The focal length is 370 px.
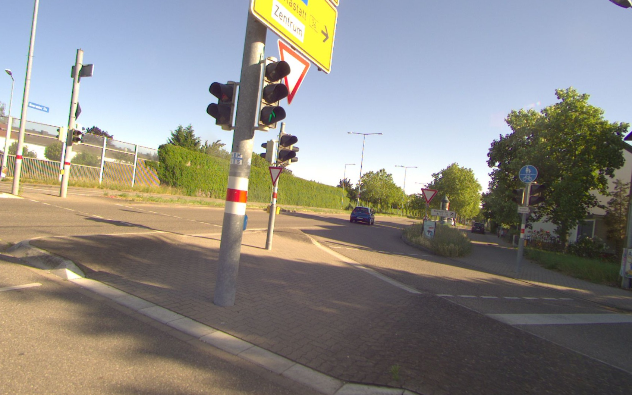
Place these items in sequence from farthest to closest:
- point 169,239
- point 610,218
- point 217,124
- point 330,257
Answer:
point 610,218 → point 330,257 → point 169,239 → point 217,124

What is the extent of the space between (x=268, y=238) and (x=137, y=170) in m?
34.3

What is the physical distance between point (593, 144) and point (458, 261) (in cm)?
1659

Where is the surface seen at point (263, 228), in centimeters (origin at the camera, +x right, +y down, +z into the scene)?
(-223, 127, 1540)

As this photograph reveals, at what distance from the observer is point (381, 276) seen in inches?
339

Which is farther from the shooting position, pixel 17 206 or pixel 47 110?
pixel 47 110

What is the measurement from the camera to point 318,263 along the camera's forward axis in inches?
358

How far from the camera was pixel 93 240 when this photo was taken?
7.01m

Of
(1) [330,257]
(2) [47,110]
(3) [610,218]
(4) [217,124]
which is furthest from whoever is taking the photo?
(3) [610,218]

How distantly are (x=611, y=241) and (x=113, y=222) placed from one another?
109 feet

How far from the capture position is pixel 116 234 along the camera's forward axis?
8997 mm

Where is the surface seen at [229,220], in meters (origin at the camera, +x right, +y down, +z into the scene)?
(-3.98, 1.03, 16.79)

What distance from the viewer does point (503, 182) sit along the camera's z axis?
28.2 meters

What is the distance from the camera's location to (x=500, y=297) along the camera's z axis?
8.42 m

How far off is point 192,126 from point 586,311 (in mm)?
59367

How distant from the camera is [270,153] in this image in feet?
32.7

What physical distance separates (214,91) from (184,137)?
57478 millimetres

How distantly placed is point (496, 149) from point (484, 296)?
2275cm

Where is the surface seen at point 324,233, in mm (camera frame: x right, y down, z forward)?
(400, 1652, 17657)

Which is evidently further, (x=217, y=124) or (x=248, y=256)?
(x=248, y=256)

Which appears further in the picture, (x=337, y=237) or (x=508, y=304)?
(x=337, y=237)

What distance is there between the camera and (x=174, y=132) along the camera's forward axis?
58935 mm

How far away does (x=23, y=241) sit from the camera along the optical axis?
6749mm
